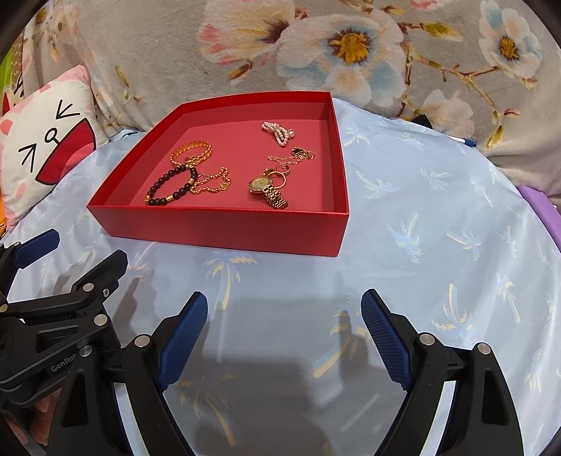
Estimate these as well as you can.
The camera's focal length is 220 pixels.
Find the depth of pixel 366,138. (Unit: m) Estimated at 0.275 m.
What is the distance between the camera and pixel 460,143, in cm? It's 25.8 cm away.
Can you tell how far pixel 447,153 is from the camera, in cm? Close to 24.4 cm.
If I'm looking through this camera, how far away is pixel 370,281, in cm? 15.0 cm.
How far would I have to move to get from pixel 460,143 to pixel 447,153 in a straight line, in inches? Approximately 2.4 in.
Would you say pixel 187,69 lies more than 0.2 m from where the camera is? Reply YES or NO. YES
